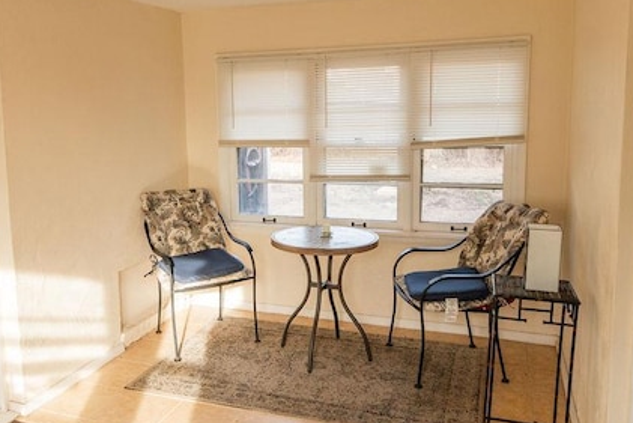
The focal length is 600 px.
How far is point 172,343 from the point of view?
395 cm

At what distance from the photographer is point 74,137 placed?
325cm

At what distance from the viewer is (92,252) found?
3455 mm

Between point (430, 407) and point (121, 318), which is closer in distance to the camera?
point (430, 407)

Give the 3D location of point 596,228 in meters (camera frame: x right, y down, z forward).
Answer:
(1.10, 0.06, 2.49)

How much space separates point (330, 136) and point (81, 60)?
1.70m

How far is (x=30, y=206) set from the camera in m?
2.96

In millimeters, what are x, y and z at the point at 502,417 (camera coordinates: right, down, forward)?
(922, 1027, 3132)

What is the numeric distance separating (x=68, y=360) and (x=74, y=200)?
909 mm

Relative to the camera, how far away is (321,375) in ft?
11.5

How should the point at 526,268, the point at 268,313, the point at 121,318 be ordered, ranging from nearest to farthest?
the point at 526,268 < the point at 121,318 < the point at 268,313

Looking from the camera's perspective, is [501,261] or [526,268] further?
[501,261]

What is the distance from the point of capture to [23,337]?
9.78ft

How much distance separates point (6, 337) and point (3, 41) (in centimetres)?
149

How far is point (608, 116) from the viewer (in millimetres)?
2301

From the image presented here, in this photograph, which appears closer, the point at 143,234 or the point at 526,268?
the point at 526,268

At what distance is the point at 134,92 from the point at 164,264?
113 centimetres

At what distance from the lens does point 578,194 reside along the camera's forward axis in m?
3.14

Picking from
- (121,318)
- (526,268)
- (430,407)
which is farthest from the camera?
(121,318)

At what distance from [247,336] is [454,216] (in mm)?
1601

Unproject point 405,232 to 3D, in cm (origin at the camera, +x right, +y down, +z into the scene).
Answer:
(59, 14, 412)

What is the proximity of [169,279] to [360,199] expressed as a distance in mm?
1434

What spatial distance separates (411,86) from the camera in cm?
391
